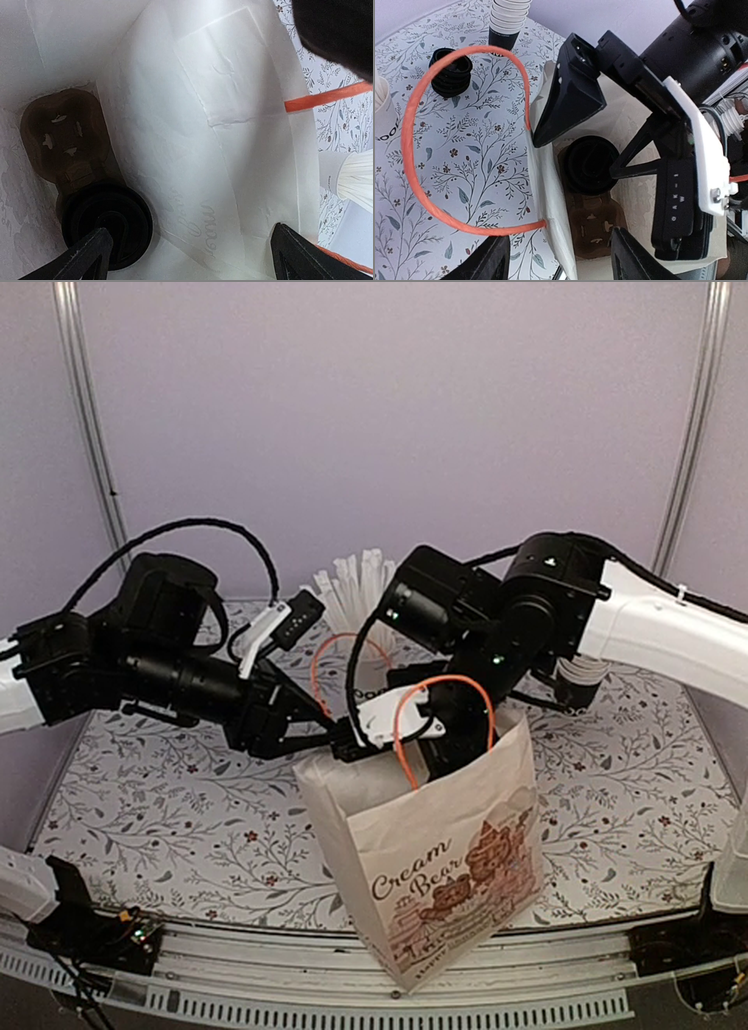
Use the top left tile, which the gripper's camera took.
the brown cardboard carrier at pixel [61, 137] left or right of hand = left
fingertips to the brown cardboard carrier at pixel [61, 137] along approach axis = 0.126m
